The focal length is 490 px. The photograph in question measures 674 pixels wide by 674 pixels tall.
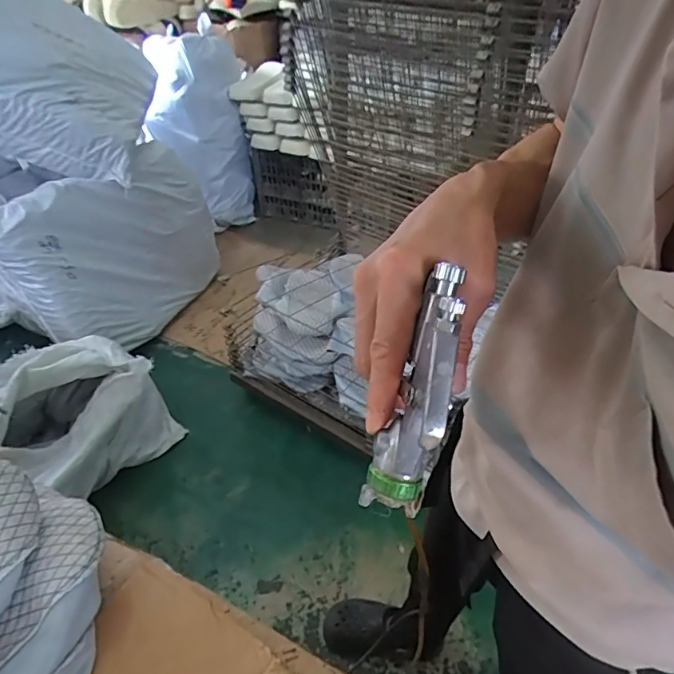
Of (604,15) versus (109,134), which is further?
(109,134)

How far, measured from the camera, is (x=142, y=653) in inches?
21.43

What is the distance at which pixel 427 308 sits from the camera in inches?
10.07

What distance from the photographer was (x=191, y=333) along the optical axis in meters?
2.096

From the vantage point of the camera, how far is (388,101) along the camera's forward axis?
1.415 m

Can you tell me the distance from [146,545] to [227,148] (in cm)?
183.7

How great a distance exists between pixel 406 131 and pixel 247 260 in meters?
1.309

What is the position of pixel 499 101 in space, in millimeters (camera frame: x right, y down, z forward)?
(418, -605, 1254)

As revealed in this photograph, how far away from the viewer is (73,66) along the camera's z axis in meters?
1.863

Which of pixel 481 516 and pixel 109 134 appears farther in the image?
pixel 109 134

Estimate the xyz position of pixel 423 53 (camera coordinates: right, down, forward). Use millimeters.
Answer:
(226, -740, 1271)

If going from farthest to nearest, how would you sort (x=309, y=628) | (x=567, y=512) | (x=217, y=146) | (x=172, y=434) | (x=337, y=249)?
(x=217, y=146)
(x=337, y=249)
(x=172, y=434)
(x=309, y=628)
(x=567, y=512)

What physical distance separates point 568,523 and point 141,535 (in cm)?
136.8

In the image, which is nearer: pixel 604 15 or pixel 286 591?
pixel 604 15

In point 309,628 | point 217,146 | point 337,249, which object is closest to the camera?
point 309,628

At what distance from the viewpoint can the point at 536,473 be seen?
403 mm

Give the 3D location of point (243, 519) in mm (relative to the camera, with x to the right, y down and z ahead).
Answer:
(-280, 544, 1453)

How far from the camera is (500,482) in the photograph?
0.434 meters

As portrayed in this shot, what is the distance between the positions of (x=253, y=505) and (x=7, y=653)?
99.1 cm

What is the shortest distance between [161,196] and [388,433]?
1957 millimetres

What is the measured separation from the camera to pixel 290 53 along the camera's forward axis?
1.391 meters

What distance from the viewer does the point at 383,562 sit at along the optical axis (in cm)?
135.4

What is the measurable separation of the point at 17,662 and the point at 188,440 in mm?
1201
